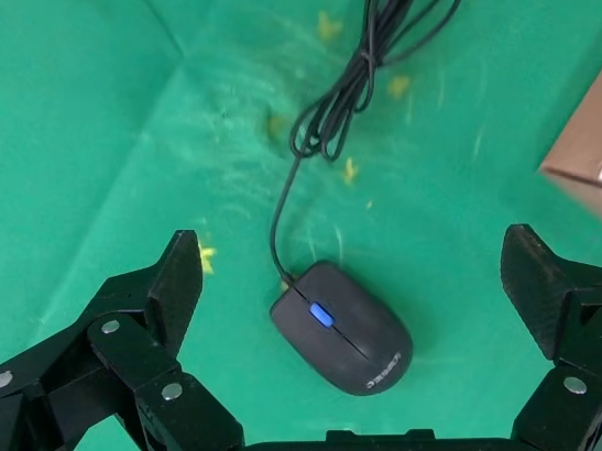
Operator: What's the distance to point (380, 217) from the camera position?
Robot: 12.2 inches.
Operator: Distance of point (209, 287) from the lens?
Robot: 11.5 inches.
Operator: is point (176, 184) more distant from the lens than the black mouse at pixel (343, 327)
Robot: Nope.
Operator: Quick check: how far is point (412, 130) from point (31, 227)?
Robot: 8.7 inches.
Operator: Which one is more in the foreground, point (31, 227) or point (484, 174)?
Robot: Point (31, 227).
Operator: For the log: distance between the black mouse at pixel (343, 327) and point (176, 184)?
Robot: 5.4 inches.
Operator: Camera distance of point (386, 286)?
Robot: 12.9 inches.
